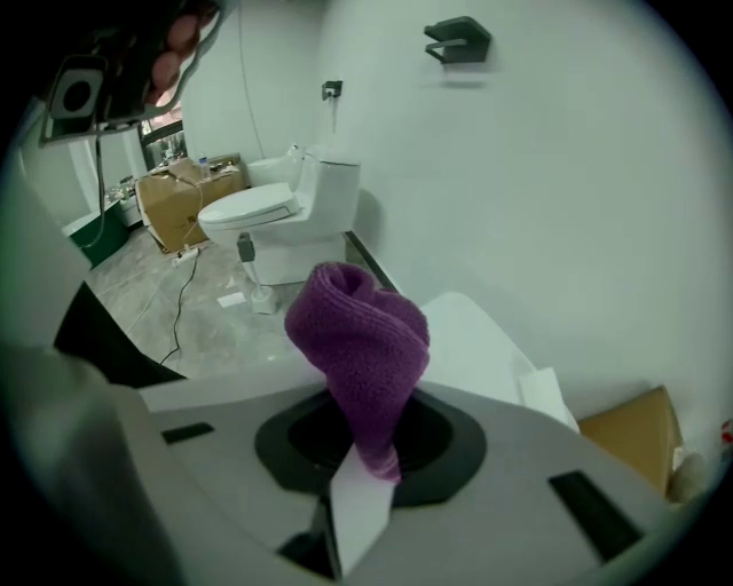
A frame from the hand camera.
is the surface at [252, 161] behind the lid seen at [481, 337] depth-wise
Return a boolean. true
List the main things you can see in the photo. There is a toilet, a toilet brush, cardboard boxes, a green bin, a cable on the floor, a purple cloth and a dark holder on the wall.
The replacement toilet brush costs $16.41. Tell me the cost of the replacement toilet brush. The replacement toilet brush costs $16.41.
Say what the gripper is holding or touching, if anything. The gripper is holding a purple cloth.
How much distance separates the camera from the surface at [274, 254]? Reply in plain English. 76.3 centimetres or so.
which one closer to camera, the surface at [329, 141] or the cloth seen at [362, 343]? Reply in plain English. The cloth seen at [362, 343] is nearer.
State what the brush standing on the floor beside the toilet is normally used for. Scrubbing the toilet bowl
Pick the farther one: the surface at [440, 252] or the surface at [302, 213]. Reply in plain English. The surface at [302, 213] sits farther back.
